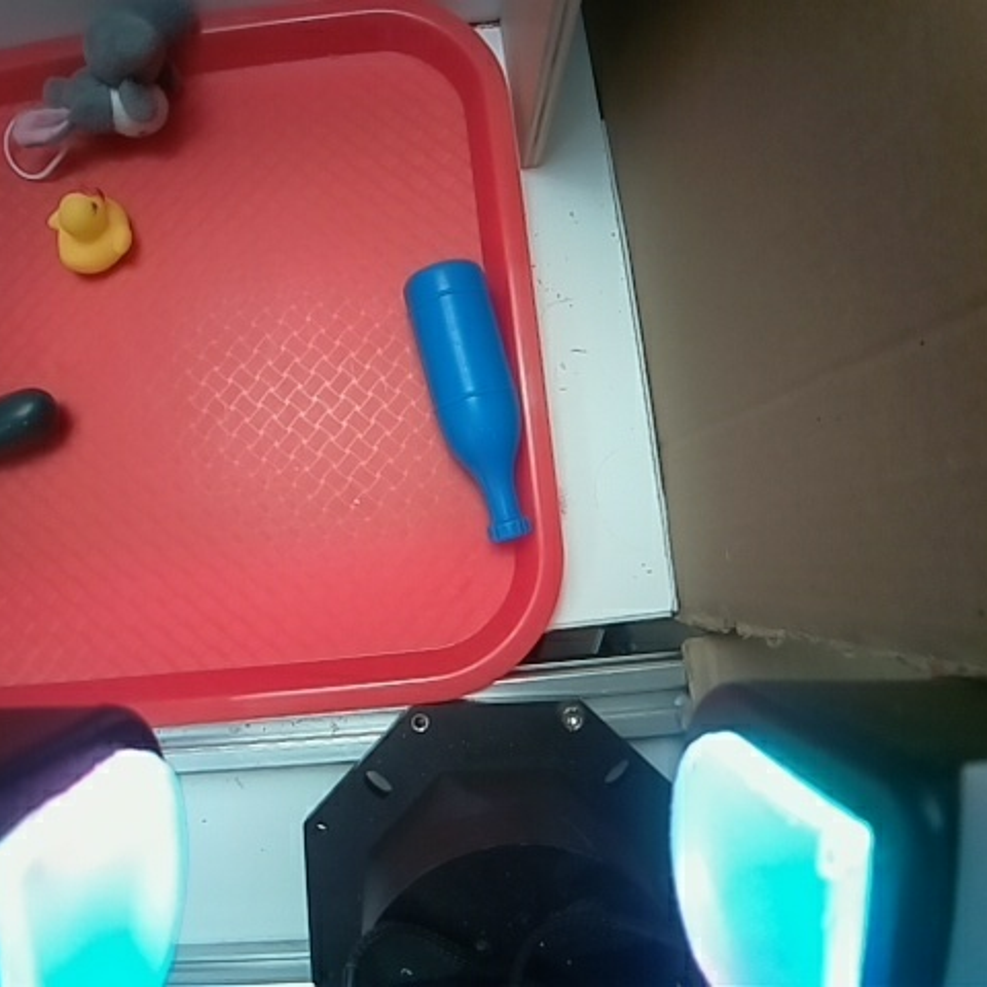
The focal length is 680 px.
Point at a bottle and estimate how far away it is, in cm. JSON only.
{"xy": [471, 389], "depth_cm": 26.0}
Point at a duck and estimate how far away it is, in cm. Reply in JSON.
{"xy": [91, 233], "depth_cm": 27.9}
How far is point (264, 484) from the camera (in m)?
0.287
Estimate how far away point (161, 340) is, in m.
0.293
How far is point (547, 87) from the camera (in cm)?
25.3
